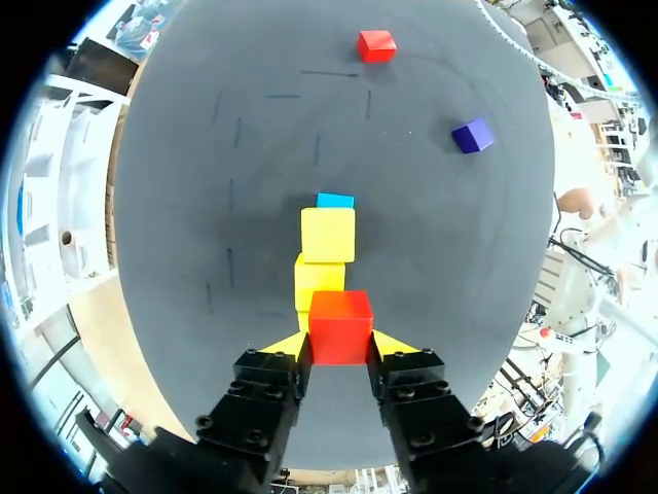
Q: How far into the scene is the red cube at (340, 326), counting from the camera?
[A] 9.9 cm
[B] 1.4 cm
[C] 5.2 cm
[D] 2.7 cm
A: A
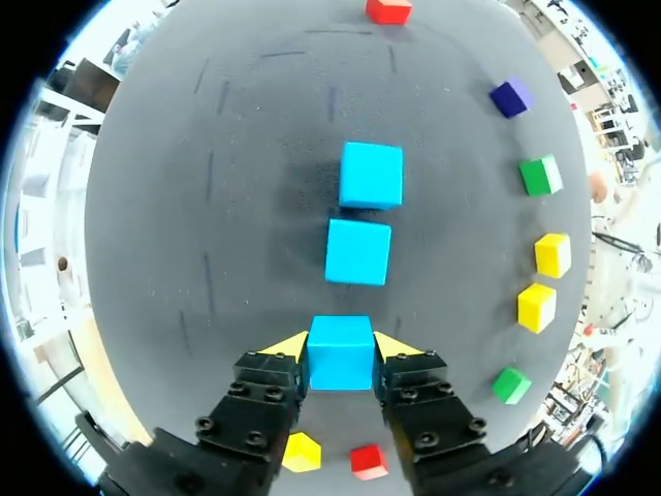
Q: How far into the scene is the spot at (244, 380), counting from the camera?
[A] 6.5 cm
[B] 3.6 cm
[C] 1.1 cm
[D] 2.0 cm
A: A
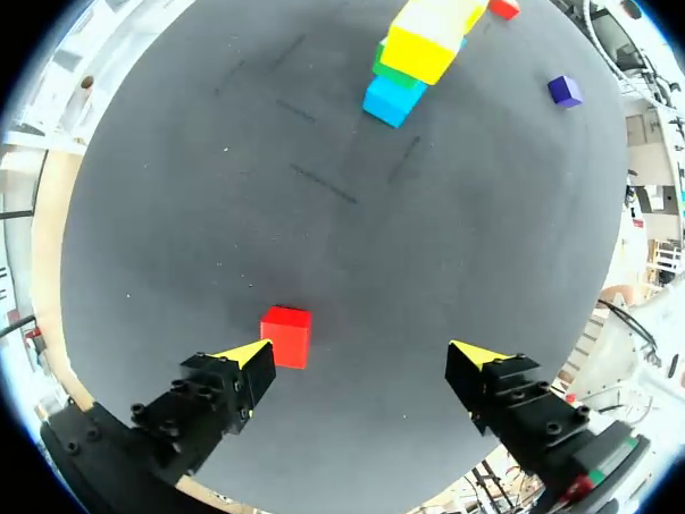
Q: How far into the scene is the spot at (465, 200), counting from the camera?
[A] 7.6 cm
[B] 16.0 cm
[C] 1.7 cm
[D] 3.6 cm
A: B
